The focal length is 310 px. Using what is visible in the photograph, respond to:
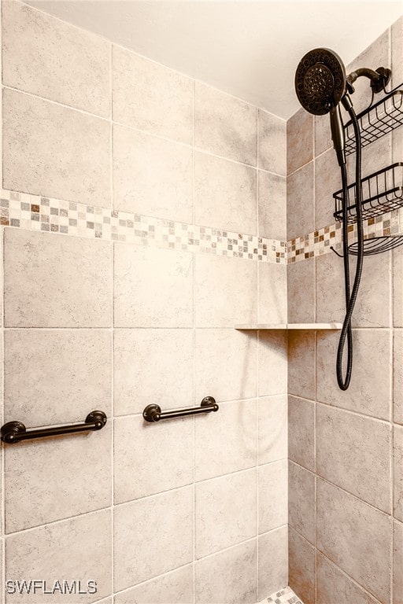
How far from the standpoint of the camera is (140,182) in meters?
1.01

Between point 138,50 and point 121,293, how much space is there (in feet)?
2.62

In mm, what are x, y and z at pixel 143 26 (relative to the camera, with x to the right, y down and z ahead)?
(-175, -833, 927)

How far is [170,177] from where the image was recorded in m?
1.06

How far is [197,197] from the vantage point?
1118mm

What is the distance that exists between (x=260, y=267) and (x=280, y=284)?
0.13 metres

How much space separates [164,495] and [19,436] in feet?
1.69

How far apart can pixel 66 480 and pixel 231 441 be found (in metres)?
0.57

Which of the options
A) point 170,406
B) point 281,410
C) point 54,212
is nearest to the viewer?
point 54,212

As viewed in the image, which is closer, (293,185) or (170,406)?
(170,406)

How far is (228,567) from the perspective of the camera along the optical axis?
3.72ft

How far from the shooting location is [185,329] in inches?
42.2

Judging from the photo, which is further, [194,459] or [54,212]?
[194,459]

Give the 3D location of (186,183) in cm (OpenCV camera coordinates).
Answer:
(-5, -42, 109)

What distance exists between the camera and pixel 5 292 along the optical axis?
0.82 metres

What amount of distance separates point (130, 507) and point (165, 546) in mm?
201

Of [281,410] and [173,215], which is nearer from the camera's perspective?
[173,215]

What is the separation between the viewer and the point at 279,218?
131 centimetres

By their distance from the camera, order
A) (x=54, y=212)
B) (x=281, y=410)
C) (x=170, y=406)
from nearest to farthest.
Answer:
(x=54, y=212) → (x=170, y=406) → (x=281, y=410)

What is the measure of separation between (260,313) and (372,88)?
0.81 m

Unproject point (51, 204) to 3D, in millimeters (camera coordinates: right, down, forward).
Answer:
(-429, -278, 878)

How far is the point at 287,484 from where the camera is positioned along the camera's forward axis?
1281mm

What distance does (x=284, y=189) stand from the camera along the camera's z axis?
1321 millimetres
